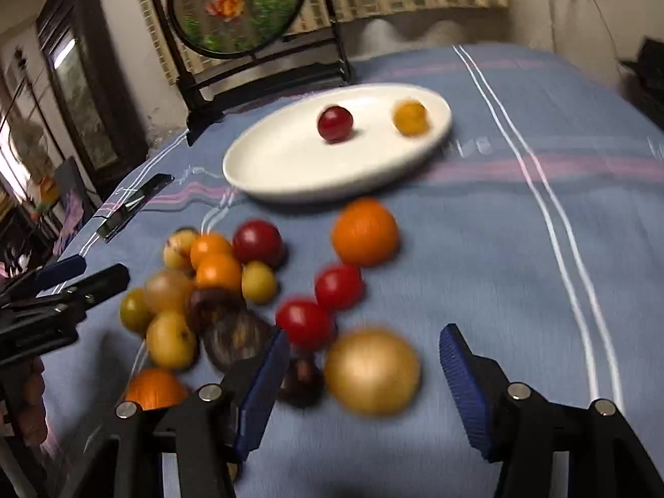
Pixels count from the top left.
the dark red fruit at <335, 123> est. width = 4.0 cm
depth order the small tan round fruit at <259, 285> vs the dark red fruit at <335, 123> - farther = the dark red fruit
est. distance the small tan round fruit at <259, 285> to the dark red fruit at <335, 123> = 21.3 cm
